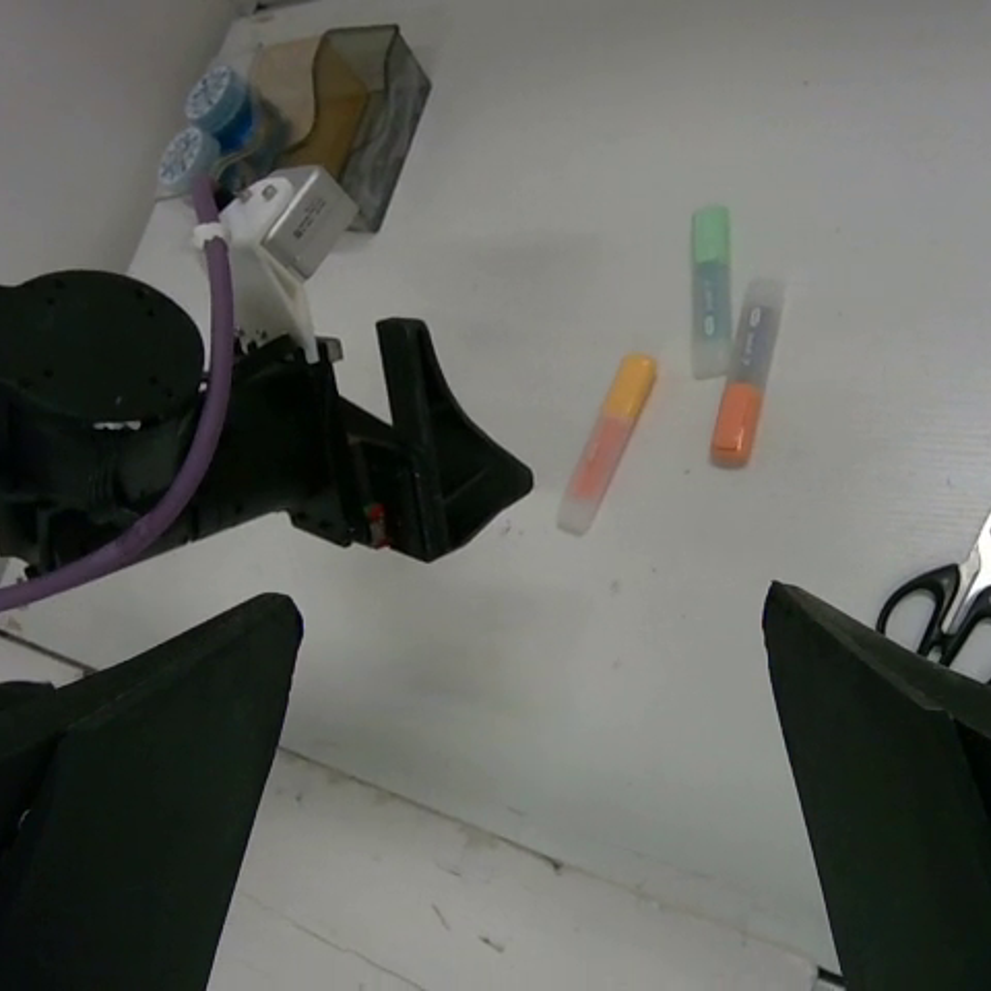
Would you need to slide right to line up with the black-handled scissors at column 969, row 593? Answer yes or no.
Yes.

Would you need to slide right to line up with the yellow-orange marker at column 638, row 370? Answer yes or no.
Yes.

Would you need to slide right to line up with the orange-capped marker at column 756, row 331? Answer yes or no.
Yes.

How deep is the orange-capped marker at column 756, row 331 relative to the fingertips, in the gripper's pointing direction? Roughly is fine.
31 centimeters from the fingertips.

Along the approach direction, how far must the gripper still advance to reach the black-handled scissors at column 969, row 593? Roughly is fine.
The black-handled scissors at column 969, row 593: 14 centimeters.

